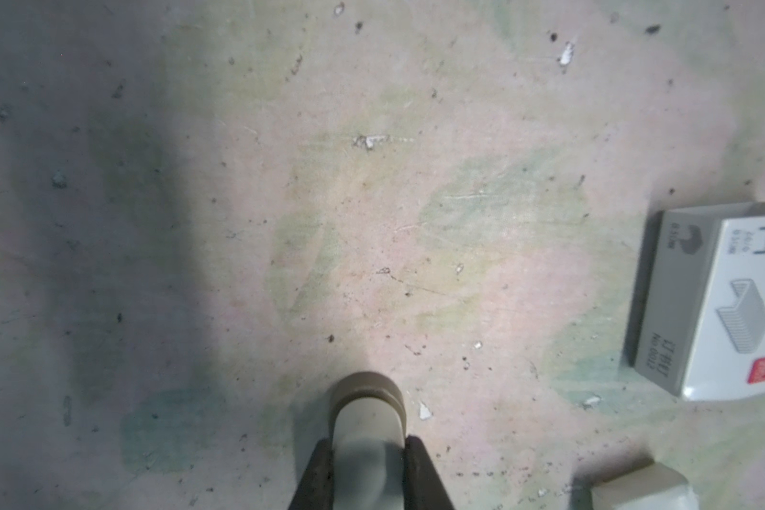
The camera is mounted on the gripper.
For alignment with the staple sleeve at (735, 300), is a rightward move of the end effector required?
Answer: Yes
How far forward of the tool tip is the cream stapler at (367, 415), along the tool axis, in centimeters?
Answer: 0.5 cm or so.
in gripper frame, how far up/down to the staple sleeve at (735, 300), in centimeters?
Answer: Go 3.8 cm up.
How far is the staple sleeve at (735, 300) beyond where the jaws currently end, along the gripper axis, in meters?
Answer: That'd be 0.015 m.
